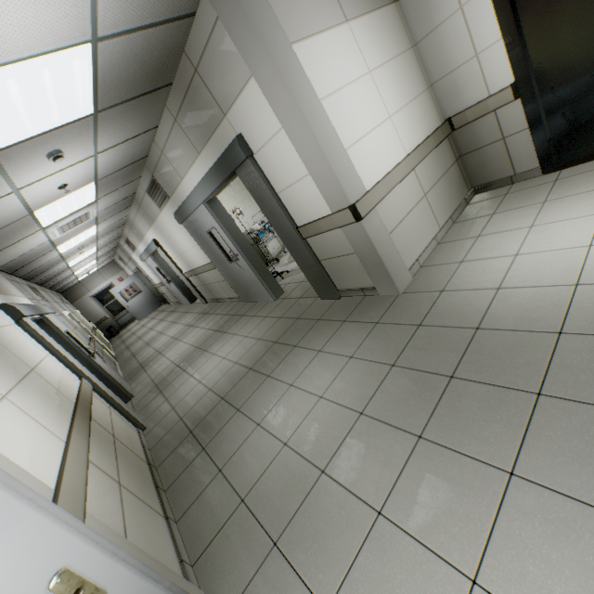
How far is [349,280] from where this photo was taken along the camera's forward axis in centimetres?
382

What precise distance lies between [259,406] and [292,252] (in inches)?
80.4

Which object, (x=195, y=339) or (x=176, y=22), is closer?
(x=176, y=22)

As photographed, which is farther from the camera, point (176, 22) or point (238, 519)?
point (176, 22)

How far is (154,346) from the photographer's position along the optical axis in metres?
8.45

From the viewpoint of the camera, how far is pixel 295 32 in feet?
8.76

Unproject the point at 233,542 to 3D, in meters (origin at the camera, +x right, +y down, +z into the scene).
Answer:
(-0.43, 1.67, 2.02)

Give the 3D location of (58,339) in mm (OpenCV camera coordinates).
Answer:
(-4165, 736, 5176)

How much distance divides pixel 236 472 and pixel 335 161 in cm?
296

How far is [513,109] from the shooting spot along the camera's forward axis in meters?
3.49

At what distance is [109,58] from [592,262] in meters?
4.17

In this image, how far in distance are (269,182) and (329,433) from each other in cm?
281

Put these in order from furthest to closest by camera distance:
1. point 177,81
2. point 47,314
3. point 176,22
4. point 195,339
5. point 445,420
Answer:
point 195,339
point 47,314
point 177,81
point 176,22
point 445,420

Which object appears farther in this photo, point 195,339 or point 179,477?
point 195,339

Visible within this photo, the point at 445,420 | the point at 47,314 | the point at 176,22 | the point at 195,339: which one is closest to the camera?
the point at 445,420

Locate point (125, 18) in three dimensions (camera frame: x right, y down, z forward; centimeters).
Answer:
(-128, -209, 223)

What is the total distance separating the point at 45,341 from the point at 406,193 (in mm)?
4773

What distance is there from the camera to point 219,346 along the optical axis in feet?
17.6

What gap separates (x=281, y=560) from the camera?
174cm

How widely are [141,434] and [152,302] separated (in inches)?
486

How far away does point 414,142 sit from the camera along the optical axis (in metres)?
3.62

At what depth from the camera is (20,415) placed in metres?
1.88

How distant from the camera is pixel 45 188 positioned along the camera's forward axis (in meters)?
3.86
